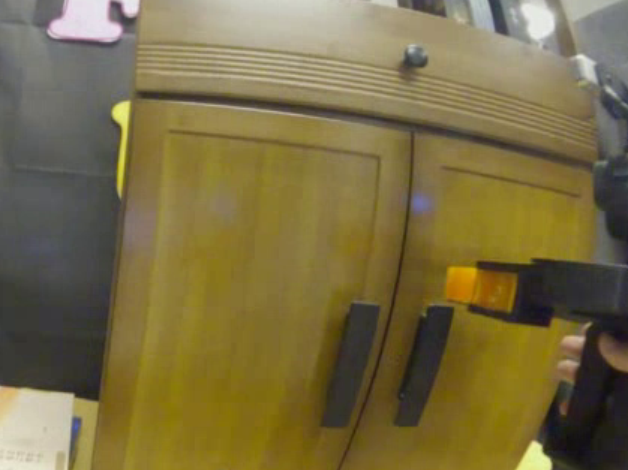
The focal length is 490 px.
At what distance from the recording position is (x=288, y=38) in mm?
499

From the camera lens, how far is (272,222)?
50.1cm

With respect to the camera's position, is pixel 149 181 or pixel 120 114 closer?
pixel 149 181

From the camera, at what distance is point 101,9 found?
1005 mm

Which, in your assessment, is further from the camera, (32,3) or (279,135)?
(32,3)

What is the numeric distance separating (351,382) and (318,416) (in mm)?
77

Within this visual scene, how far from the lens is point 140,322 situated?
479 millimetres

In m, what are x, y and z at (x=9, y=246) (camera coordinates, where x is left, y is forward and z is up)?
(0.670, 0.905, -0.026)

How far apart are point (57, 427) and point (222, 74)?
615 mm

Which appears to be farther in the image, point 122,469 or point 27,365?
point 27,365

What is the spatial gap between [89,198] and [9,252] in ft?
0.771

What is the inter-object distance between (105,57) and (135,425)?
0.958 metres

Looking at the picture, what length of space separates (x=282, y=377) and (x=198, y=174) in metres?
0.268

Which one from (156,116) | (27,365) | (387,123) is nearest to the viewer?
(156,116)

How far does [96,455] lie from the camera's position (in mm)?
485

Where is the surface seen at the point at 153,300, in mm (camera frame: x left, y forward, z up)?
(167, 479, -79)

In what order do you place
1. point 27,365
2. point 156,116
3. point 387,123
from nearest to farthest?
point 156,116
point 387,123
point 27,365

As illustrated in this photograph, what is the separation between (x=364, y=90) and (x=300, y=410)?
408 mm

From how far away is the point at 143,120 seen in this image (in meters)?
0.462

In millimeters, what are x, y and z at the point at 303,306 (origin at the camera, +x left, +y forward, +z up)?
(9, 516, -85)

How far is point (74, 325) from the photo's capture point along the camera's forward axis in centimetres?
97.1

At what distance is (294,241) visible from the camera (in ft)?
1.667

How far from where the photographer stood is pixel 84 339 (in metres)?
0.981
